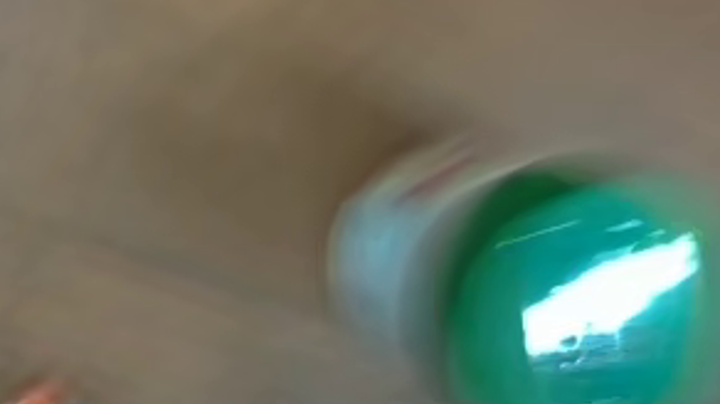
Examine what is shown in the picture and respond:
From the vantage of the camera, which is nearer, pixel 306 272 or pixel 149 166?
pixel 149 166

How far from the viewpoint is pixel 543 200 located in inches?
6.73

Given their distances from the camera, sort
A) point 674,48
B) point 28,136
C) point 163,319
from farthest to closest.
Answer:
1. point 674,48
2. point 163,319
3. point 28,136

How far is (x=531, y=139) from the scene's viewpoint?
10.35 inches

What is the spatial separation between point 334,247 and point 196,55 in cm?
7.1

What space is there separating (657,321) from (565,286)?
0.025 metres

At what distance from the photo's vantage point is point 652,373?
7.34 inches

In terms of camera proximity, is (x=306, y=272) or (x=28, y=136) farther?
(x=306, y=272)

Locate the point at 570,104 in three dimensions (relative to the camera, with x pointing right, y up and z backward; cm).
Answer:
(6.7, 3.1, -26.6)

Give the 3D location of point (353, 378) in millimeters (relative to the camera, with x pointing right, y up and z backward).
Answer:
(-3, -56, -256)

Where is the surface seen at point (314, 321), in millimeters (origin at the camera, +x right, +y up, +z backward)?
(-15, -37, -248)

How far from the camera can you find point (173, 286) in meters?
0.231

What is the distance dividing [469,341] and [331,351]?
0.087 meters

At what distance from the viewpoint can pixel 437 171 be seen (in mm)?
253

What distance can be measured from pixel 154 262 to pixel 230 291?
0.025m

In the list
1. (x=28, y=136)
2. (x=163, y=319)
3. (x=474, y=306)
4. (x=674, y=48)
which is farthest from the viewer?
(x=674, y=48)

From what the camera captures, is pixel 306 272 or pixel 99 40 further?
pixel 306 272

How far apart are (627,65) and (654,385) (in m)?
0.121

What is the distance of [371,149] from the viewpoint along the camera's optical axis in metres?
0.244

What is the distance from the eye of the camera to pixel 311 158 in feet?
0.782

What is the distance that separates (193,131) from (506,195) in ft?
0.312

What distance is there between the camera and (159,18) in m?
0.217

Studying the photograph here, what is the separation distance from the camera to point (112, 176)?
219 mm
